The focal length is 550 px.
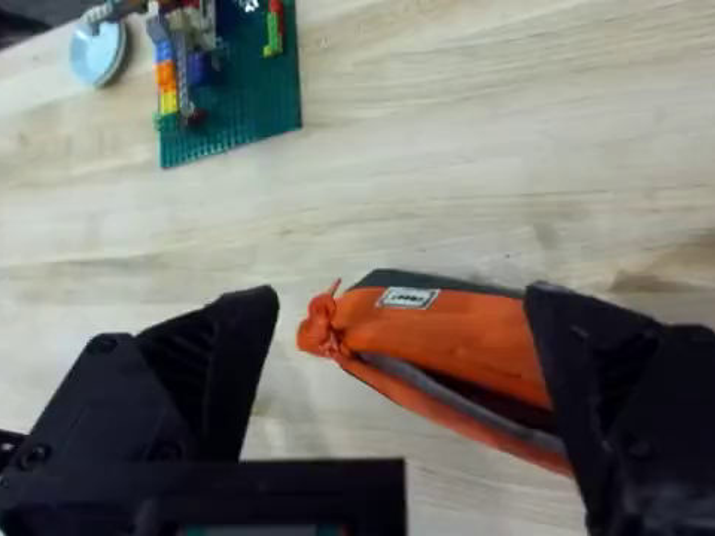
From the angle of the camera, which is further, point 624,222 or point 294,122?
point 294,122

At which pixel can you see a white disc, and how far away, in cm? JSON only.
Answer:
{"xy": [102, 54], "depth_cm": 57.4}

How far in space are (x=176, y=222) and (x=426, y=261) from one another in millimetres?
254

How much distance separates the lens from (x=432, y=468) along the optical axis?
35.9 centimetres

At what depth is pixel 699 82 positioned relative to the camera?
11.55 inches

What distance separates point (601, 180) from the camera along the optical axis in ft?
1.041

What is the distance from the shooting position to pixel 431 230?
0.374 metres

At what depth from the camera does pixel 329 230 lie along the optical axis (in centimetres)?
41.9

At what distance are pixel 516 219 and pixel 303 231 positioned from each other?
17.0 centimetres

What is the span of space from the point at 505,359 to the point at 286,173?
267 millimetres

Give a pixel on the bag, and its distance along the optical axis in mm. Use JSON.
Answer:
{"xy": [434, 350], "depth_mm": 259}

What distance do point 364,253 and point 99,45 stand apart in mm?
392

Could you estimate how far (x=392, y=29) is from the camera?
1.327 feet

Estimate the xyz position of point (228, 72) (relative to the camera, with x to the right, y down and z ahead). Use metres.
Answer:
(-0.112, -0.172, 0.485)

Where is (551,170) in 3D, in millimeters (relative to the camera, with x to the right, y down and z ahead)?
(122, -61, 333)

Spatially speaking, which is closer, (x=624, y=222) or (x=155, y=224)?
(x=624, y=222)

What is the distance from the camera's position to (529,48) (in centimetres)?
34.7

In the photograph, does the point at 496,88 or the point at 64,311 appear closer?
the point at 496,88

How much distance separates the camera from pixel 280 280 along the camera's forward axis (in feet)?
1.441
